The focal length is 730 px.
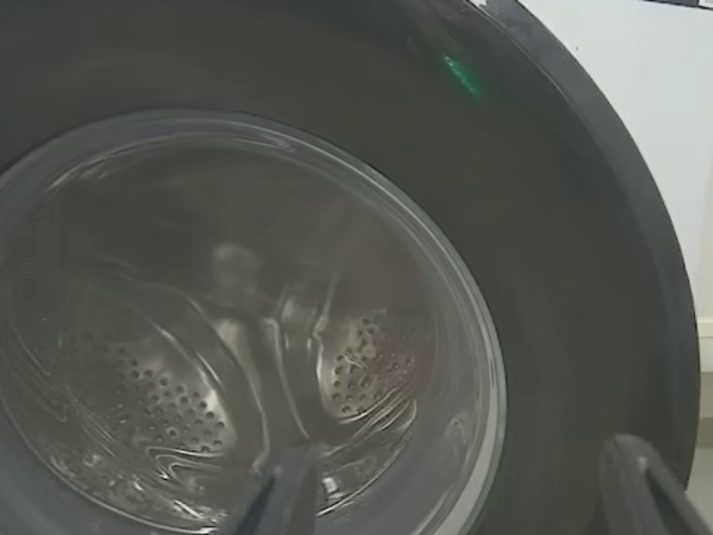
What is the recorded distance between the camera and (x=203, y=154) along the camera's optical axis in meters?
0.408

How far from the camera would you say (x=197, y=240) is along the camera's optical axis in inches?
17.03

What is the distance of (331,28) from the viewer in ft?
1.155

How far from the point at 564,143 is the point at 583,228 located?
0.046 m

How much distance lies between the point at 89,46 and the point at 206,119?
6.1 centimetres

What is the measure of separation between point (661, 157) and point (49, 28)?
0.305 metres

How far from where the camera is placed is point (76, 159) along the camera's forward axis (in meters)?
0.394

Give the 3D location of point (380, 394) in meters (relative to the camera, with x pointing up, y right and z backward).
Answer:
(-0.083, 0.016, -0.466)

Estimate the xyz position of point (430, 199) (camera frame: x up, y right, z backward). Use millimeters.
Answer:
(36, 41, -401)

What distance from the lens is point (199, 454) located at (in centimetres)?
46.3

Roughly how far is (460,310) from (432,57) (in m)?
0.150

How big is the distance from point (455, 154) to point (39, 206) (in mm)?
214

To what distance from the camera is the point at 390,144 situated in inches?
15.32

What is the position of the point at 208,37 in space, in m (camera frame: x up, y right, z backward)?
(0.101, -0.064, -0.358)

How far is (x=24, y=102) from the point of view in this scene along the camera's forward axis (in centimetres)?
36.5

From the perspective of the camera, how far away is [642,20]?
38.2 centimetres

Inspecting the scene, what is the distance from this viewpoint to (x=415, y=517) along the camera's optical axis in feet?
1.495

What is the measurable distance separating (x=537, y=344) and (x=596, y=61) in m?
0.155
